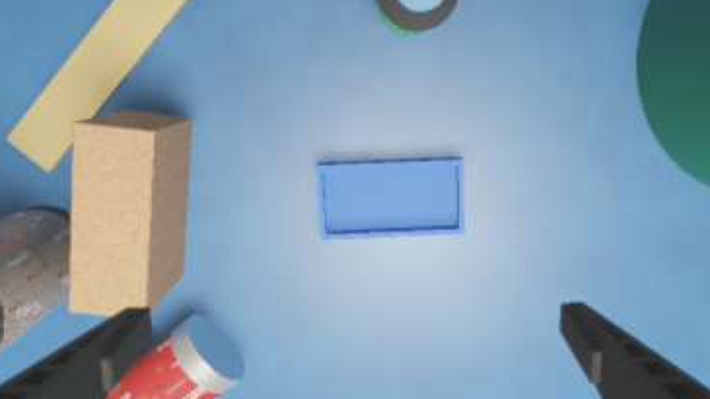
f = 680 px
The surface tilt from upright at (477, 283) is 90°.
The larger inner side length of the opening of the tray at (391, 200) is 9.6 centimeters.
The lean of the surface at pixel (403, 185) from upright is 90°.
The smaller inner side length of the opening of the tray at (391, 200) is 4.7 centimeters.
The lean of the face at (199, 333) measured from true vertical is 1°.
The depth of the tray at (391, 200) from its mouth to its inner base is 1.2 centimeters.
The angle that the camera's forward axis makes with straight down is 12°.
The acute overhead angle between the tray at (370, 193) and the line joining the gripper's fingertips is 2°.
